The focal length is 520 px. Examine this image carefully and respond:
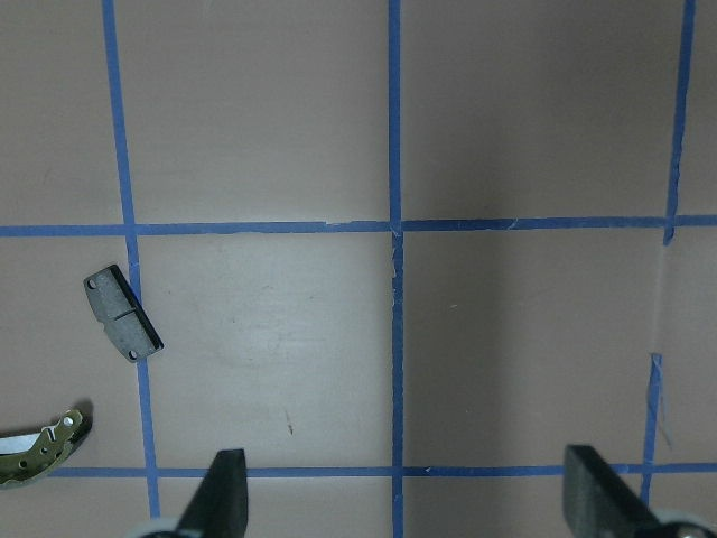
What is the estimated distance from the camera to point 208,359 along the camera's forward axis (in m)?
0.485

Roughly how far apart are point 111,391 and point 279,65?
0.337 m

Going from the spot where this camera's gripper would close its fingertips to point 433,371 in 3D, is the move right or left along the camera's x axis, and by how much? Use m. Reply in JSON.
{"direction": "right", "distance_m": 0.054}

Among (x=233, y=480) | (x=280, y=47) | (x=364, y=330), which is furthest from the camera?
(x=364, y=330)

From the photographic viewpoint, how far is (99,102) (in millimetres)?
446

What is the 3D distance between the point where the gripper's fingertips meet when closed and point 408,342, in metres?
0.321

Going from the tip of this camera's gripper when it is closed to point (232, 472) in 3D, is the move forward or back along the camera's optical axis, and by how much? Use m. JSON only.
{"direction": "back", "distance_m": 0.029}

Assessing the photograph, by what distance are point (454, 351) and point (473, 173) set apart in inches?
6.39

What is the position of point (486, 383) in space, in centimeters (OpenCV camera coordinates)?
(11.7, 10.5, 48.6)

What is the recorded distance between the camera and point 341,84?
0.441 m

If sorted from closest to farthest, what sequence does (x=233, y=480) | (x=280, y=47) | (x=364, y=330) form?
(x=233, y=480) → (x=280, y=47) → (x=364, y=330)

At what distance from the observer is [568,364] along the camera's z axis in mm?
481

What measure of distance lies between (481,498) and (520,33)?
426mm

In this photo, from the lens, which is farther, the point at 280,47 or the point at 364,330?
the point at 364,330

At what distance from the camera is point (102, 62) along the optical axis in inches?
17.34

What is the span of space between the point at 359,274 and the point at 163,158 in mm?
199

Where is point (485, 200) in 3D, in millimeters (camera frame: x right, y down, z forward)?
(109, -62, 456)

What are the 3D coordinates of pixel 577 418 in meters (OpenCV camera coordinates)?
(0.204, 0.139, 0.491)

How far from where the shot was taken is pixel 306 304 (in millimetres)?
475

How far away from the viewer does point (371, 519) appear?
0.512m

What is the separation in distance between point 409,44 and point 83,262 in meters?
0.346

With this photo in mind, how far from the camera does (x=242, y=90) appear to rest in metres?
0.443

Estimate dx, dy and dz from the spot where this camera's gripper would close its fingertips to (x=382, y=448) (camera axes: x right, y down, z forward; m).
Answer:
(0.008, 0.113, 0.338)

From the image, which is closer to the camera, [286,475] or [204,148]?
[204,148]

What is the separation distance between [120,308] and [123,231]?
0.228 ft

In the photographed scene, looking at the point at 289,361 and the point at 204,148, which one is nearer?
the point at 204,148

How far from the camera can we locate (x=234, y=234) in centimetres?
46.5
